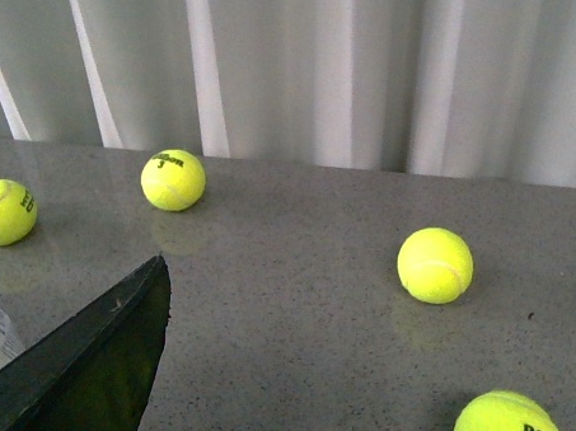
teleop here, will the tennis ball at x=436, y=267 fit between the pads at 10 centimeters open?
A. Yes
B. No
A.
